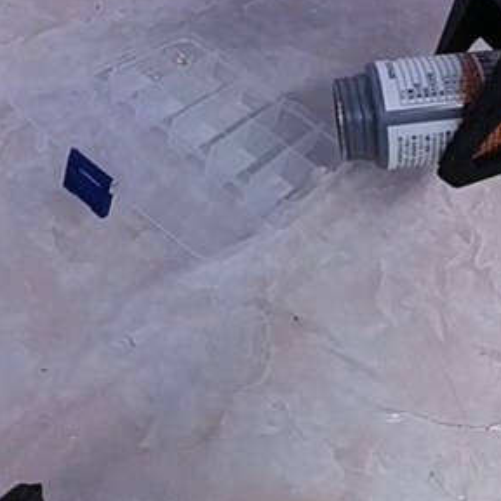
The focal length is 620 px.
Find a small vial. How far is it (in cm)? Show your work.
Location: (400, 110)
Edge pixels: (415, 57), (425, 166)
Size in the image = √((425 − 415)² + (166 − 57)²) = 109 px
Actual size ≈ 5.1 cm
Depth = focal length × actual size ÷ size in the image = 620 × 5.1 ÷ 109 = 29.0 cm
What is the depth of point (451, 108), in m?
0.267
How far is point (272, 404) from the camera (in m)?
0.236
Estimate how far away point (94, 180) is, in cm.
23.8
